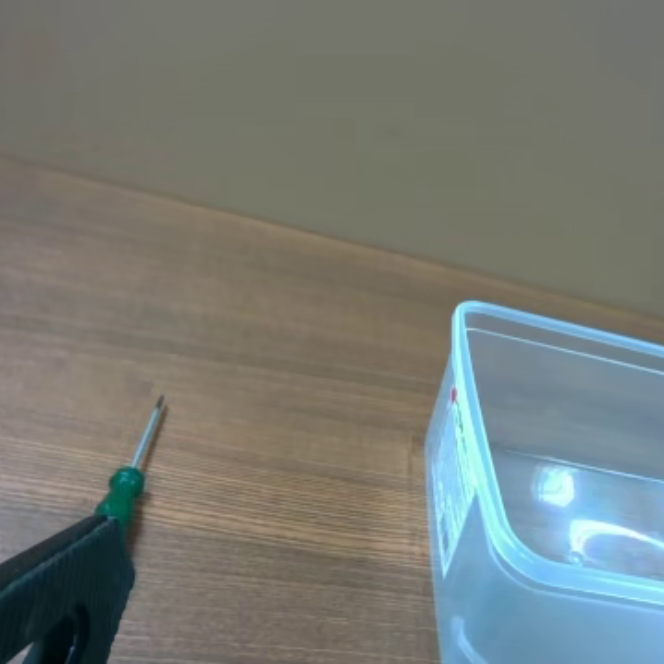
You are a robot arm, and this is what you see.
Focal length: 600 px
Suppose the picture is rotated 270 degrees clockwise. Is the container at (609, 436) then in the top or bottom half?
A) bottom
B) top
B)
Which image direction, right or left, takes a centred tool away from the container at (609, 436)?
A) right
B) left
B)
